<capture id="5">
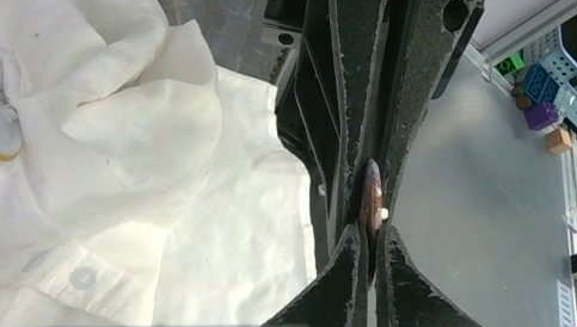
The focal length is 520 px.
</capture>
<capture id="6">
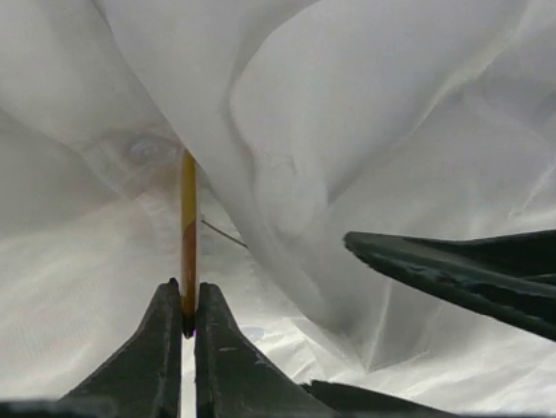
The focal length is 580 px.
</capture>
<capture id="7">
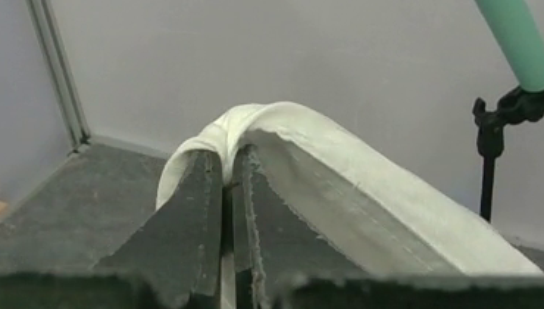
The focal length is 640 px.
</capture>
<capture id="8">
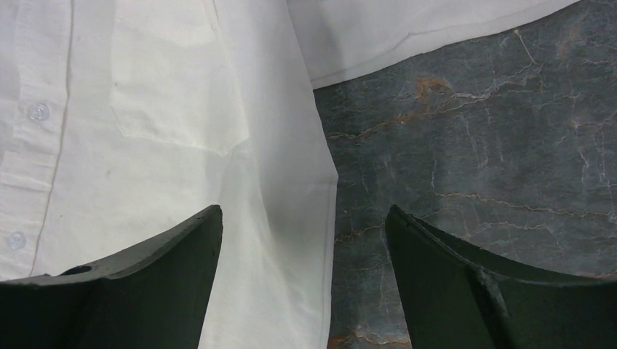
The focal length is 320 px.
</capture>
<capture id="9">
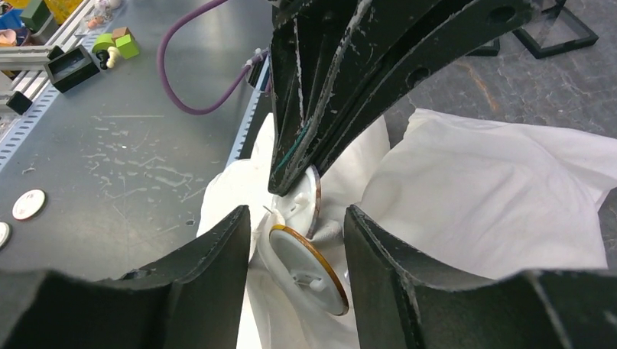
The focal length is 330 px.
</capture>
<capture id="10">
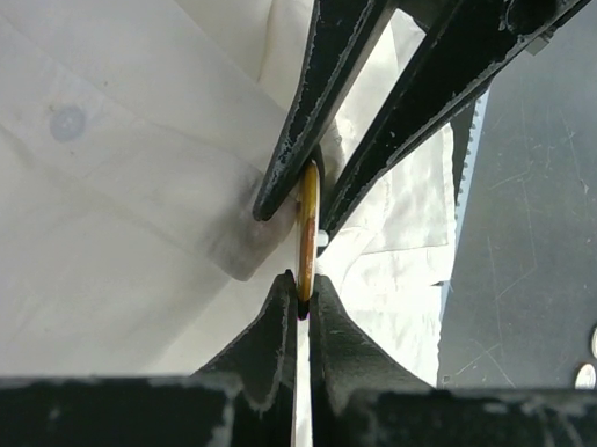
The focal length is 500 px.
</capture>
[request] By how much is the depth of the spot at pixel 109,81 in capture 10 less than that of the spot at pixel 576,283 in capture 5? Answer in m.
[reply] 0.461 m
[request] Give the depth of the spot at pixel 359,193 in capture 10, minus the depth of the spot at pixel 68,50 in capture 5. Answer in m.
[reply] -0.161 m
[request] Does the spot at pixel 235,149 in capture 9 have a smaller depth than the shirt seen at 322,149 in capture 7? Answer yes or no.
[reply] no
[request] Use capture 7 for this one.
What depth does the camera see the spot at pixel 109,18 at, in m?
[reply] about 1.016 m
